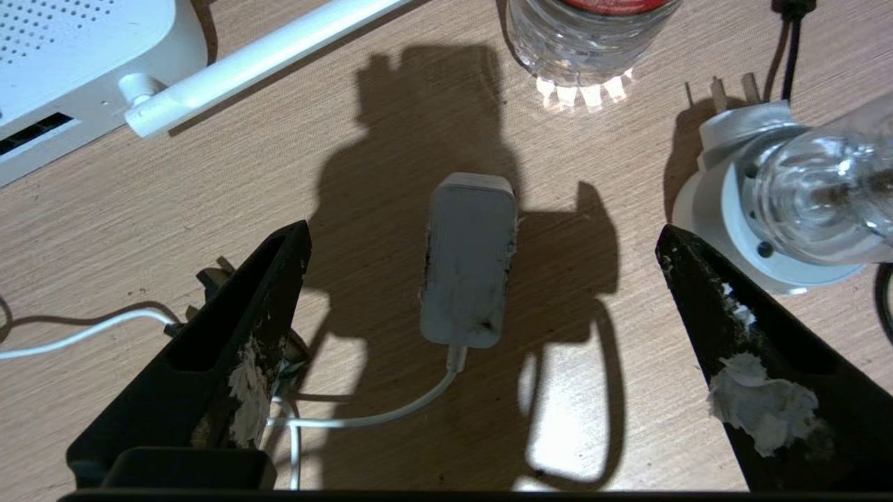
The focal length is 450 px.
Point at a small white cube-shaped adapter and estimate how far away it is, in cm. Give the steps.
Position in the image: (472, 224)
Endpoints: (427, 256), (510, 264)
Span in pixels = √((510 − 427)² + (264 − 256)²) = 83 px
Actual span ≈ 2.7 cm
Distance = focal length × actual span / span in pixels = 450 × 2.7 / 83 = 14.6 cm
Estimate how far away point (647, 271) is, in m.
0.20
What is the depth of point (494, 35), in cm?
20.4
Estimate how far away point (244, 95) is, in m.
0.21
